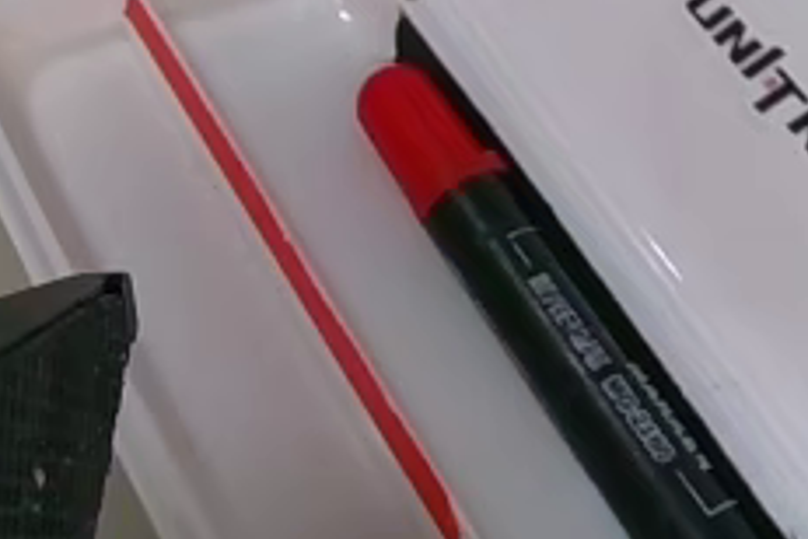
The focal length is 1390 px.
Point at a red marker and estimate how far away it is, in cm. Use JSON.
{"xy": [571, 369], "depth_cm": 25.1}
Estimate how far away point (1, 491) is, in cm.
7.7
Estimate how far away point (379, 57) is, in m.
0.302
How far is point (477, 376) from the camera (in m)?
0.259
